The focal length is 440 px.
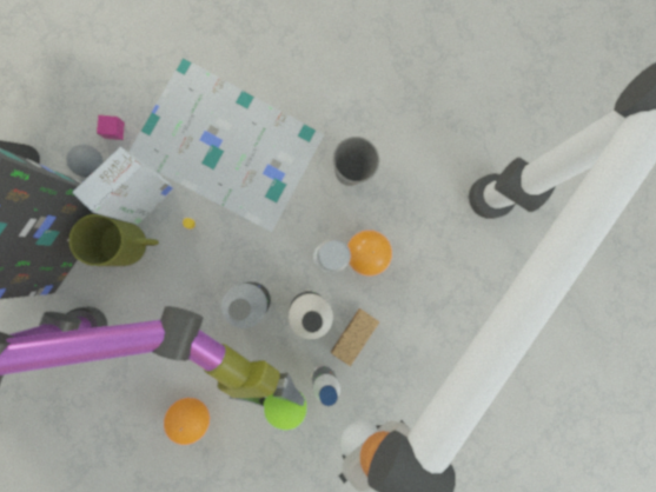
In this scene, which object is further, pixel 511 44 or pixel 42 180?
pixel 511 44

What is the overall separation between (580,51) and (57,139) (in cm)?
101.7

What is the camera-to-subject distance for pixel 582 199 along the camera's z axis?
0.459 meters

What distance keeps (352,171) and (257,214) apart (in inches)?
7.73

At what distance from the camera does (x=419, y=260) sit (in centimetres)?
83.1

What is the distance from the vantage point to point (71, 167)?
746mm

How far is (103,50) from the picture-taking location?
80.6 cm

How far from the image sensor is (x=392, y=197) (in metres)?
0.833

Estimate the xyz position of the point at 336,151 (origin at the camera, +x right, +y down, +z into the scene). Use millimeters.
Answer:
(14, -159, 738)

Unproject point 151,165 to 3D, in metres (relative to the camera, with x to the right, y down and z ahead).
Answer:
(-0.322, -0.147, 0.802)

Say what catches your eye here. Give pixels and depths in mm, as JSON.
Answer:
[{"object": "bottle", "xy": [310, 314], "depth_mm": 607}, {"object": "cup", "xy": [355, 160], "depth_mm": 827}, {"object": "block", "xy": [110, 127], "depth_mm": 767}, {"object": "box", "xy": [355, 337], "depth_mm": 790}]

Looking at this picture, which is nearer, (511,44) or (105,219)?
(105,219)

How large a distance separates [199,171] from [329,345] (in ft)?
1.314

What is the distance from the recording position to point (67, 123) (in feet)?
2.608

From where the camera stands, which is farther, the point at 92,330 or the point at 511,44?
the point at 511,44

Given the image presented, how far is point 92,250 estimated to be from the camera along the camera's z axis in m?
0.746

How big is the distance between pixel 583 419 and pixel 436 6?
0.852 metres

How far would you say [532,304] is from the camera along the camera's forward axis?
447mm
